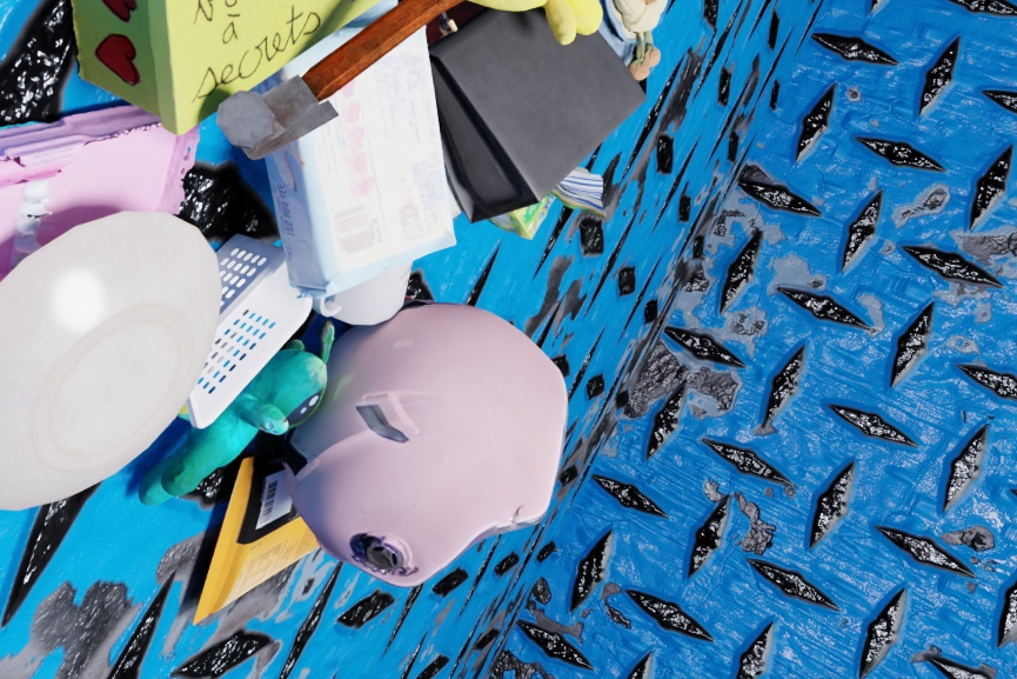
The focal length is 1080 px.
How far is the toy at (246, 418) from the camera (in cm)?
80.3
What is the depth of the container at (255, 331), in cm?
73.5
